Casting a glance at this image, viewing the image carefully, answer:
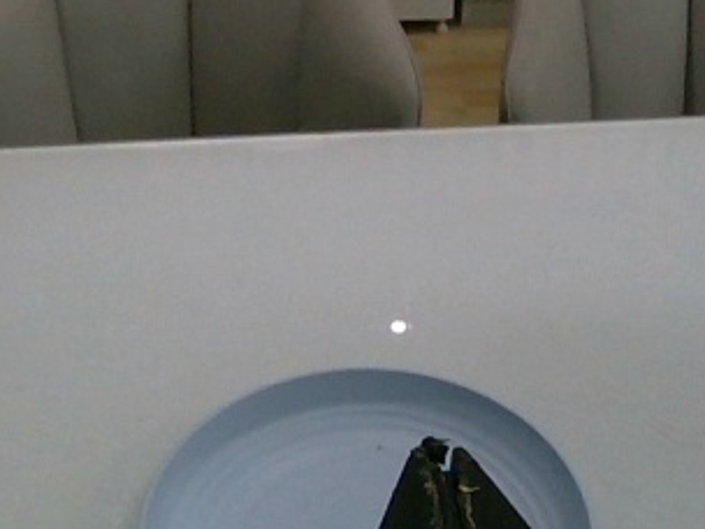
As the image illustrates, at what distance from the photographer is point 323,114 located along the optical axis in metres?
0.921

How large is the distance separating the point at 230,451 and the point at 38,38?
0.623 metres

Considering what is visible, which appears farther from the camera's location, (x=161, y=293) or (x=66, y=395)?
(x=161, y=293)

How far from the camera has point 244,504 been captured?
44.2cm

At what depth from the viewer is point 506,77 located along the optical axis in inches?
35.71

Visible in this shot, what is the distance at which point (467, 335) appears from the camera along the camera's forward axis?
1.832 ft

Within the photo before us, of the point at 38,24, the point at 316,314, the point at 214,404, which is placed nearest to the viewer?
the point at 214,404

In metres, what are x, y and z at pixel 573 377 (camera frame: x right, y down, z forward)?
(0.124, 0.063, 0.523)

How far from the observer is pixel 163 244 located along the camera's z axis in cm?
65.9

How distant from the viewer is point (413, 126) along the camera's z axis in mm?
893

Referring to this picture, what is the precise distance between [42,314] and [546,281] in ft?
1.068

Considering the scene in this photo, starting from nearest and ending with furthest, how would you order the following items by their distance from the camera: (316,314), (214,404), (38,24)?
(214,404) → (316,314) → (38,24)

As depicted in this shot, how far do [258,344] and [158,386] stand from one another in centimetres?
6.6

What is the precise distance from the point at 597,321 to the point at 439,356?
0.104 m

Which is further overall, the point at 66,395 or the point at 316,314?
the point at 316,314

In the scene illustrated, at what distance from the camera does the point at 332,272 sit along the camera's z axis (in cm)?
62.2

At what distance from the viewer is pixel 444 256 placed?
2.090ft

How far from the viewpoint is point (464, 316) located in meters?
0.576

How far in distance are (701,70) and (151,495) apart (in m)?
0.810

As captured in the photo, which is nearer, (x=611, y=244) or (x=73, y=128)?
(x=611, y=244)

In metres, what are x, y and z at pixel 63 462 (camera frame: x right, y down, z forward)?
(-0.148, 0.101, 0.471)

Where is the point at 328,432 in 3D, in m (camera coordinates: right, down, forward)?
(-0.013, 0.087, 0.480)

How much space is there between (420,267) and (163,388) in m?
0.197
